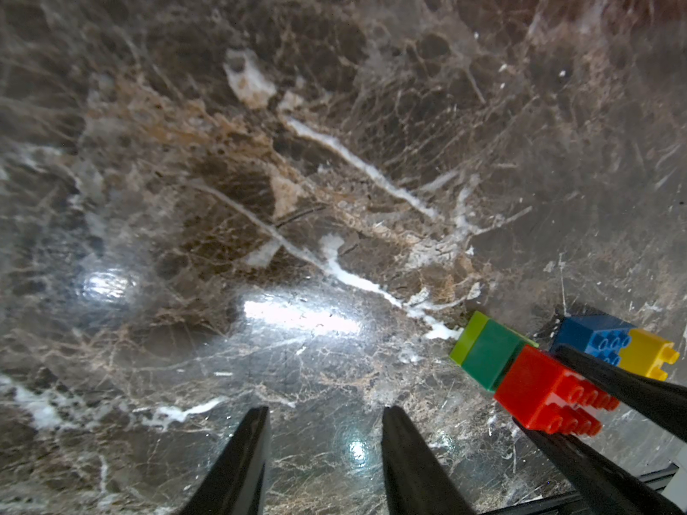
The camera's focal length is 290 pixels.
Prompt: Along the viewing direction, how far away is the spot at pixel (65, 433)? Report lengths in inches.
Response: 4.0 in

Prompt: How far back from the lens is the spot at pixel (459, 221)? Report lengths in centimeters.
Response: 15.0 cm

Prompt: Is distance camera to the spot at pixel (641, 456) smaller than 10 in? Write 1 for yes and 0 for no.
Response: 0

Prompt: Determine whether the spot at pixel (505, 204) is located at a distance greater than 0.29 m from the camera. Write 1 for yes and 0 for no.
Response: 0

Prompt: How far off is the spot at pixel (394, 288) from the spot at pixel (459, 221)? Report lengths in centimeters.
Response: 4.6 cm

